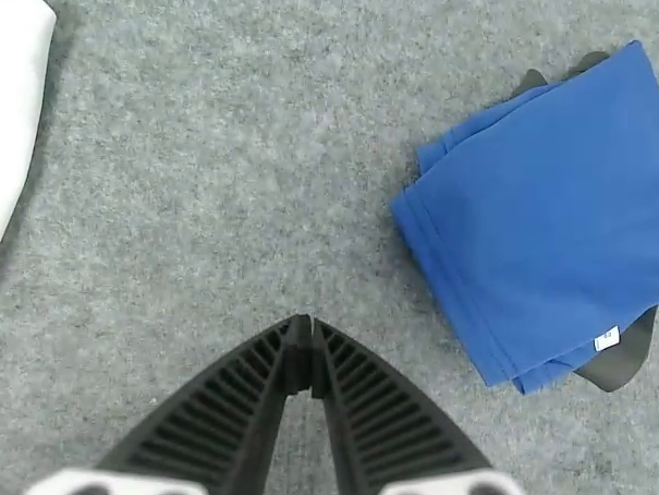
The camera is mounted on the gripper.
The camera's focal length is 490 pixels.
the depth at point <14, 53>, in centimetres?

Around 25.1 cm.

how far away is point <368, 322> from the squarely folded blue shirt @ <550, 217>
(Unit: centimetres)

Roughly 11.5 cm.

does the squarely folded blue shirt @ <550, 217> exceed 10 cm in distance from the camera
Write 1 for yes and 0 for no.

1

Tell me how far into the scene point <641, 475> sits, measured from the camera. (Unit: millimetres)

307 mm.

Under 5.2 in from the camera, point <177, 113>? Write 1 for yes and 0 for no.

0

